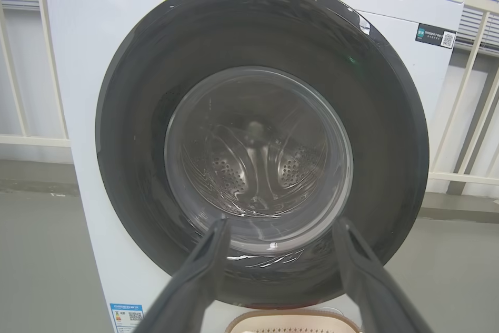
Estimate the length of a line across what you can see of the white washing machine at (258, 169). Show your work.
Actual span ~ 54.7 cm
Edges: (76, 169), (427, 169)
Span in pixels = 427 - 76 = 351 px
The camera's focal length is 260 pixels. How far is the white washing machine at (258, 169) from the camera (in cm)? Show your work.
Distance from the camera = focal length * actual span / span in pixels = 260 * 54.7 / 351 = 40.5 cm
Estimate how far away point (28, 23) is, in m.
1.077
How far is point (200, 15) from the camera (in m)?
0.312
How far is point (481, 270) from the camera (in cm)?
99.7
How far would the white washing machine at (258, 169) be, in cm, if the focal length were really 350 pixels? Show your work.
Distance from the camera = focal length * actual span / span in pixels = 350 * 54.7 / 351 = 54.5 cm
